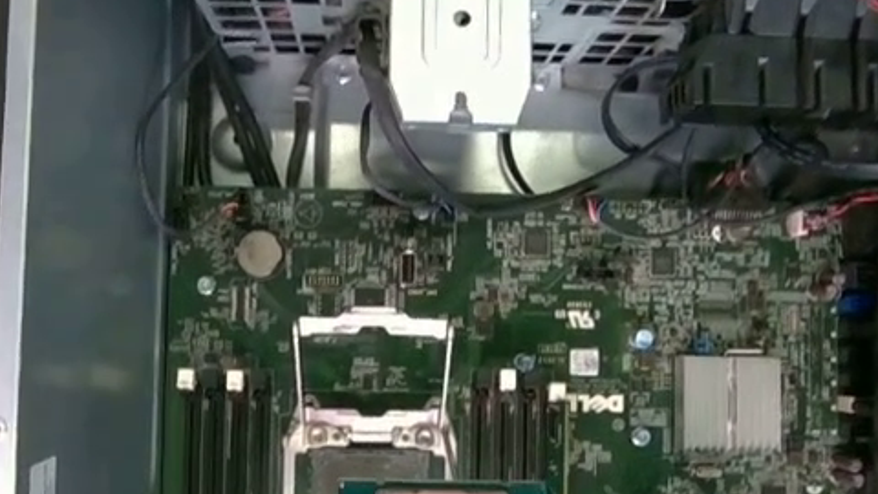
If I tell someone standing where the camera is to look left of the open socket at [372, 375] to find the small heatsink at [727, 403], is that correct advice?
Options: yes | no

no

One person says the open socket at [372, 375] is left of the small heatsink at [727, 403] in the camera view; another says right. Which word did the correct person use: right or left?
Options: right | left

left

